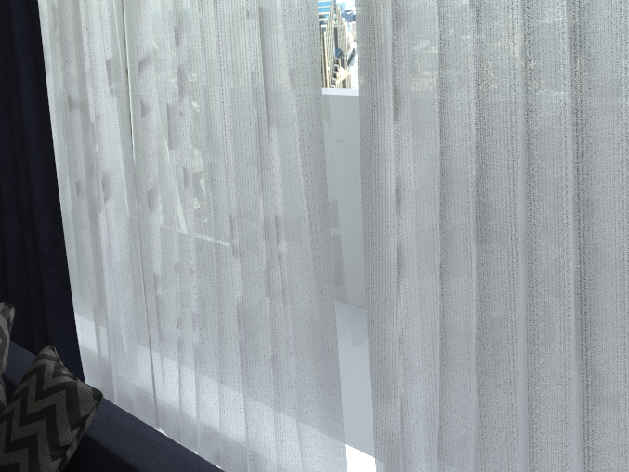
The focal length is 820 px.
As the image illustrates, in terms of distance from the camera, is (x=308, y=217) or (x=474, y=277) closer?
(x=474, y=277)

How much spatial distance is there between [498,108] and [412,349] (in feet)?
2.34

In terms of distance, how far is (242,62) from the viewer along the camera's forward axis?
2687mm

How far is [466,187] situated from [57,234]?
7.63 ft

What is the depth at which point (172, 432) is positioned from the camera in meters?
3.48

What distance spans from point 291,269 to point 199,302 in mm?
576

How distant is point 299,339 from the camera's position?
2.73 meters

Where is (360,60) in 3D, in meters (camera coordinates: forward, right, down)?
(2.22, 0.13, -0.48)

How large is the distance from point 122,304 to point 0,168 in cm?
107

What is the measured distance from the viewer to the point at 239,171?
9.08ft

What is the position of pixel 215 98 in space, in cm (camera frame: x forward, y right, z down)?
(282, -35, -48)

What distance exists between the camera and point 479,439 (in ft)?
7.17

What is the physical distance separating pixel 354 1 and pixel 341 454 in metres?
1.42

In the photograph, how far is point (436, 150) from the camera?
2.15 meters

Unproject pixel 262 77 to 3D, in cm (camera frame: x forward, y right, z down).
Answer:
(262, -17, -51)

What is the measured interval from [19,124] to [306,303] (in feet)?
6.39

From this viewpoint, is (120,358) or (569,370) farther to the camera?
(120,358)

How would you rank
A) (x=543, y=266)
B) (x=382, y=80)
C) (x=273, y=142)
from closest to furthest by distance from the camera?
(x=543, y=266) < (x=382, y=80) < (x=273, y=142)

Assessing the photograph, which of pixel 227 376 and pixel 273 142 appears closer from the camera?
pixel 273 142

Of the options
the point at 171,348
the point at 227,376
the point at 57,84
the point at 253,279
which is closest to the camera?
the point at 253,279

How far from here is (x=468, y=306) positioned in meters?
2.20

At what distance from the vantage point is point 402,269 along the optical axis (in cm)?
222

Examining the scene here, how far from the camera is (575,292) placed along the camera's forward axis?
1883 mm
